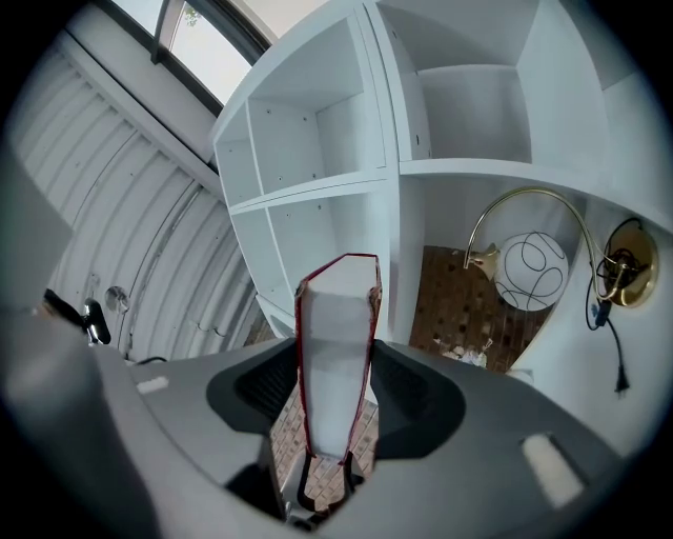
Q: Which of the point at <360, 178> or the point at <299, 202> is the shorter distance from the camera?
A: point at <360, 178>
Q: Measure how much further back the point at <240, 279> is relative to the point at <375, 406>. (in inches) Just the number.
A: 22.6
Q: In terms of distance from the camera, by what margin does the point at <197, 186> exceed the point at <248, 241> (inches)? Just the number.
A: 17.4
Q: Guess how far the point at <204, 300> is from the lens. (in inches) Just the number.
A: 50.9
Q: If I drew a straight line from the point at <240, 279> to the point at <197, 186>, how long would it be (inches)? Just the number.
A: 37.6
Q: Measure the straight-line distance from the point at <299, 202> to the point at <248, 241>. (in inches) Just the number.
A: 13.4
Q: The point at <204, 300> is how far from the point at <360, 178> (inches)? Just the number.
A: 70.9
